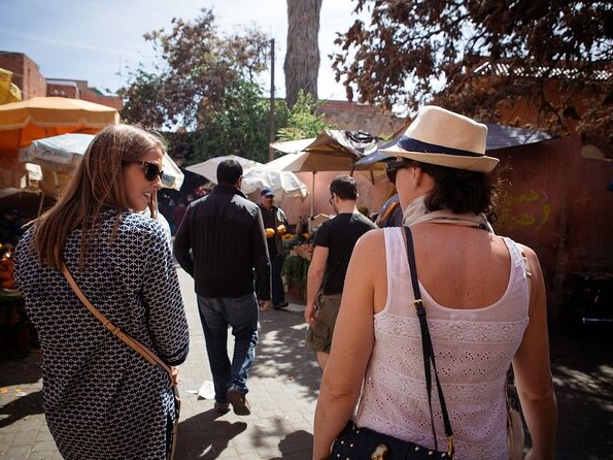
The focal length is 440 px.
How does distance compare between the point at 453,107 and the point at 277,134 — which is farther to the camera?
the point at 277,134

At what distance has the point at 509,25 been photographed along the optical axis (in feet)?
21.4

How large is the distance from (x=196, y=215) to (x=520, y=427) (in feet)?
9.97

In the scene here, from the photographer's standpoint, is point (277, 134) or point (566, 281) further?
point (277, 134)

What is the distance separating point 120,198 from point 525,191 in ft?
23.0

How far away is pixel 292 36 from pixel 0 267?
14.1 m

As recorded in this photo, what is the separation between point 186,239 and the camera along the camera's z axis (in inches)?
161

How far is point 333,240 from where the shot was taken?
3.88 meters

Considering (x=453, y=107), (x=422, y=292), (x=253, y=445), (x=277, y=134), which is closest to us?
(x=422, y=292)

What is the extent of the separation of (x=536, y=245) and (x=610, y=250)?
1211 mm

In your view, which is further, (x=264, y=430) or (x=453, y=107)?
(x=453, y=107)

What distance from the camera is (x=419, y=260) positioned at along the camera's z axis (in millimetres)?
1394

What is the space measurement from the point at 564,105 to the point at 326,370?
8.08 meters

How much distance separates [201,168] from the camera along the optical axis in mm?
13762

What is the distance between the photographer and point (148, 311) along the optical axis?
5.77 ft

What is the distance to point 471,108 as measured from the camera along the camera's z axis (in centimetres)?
821

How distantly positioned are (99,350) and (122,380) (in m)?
0.15

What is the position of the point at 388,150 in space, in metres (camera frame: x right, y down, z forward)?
(0.31, -0.30, 1.68)

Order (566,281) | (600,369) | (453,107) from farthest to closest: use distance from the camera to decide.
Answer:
1. (453,107)
2. (566,281)
3. (600,369)

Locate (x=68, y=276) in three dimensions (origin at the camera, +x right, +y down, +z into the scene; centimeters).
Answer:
(-88, 17, 163)

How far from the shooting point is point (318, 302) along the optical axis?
158 inches

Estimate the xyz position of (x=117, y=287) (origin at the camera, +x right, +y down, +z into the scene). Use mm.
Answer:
(-704, 213, 1654)

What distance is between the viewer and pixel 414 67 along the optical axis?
806 centimetres
